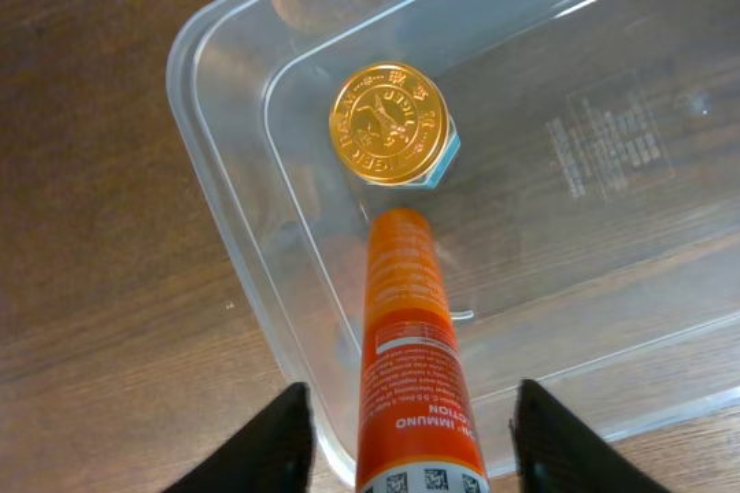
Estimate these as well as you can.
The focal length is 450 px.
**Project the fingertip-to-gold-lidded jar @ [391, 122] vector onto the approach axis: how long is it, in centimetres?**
7.7

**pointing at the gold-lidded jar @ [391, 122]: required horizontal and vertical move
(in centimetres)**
left 0.8 and up 4.5

